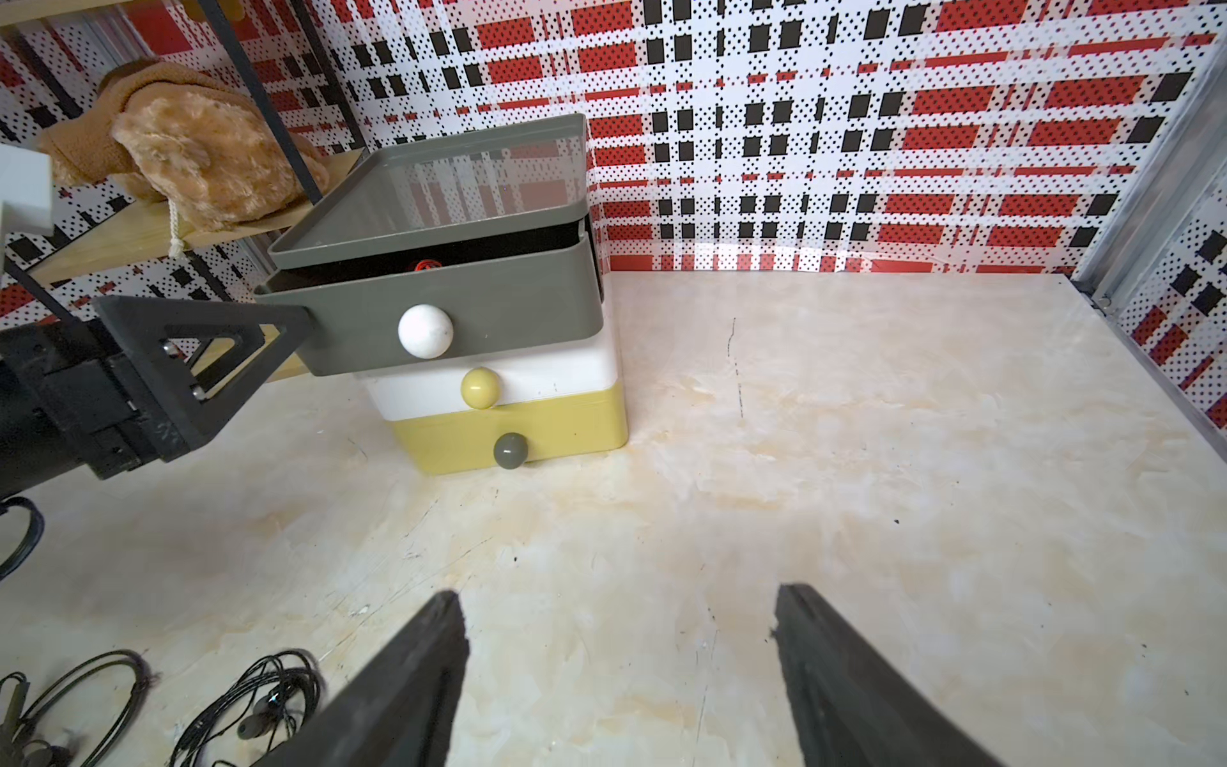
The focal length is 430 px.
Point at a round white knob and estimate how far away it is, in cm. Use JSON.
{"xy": [424, 328], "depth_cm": 26.2}
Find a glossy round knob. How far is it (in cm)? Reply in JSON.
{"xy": [513, 445], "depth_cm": 36.0}
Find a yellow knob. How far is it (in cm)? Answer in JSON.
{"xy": [479, 387], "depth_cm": 31.0}
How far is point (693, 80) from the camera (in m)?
0.488
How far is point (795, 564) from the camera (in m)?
0.310
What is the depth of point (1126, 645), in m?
0.253
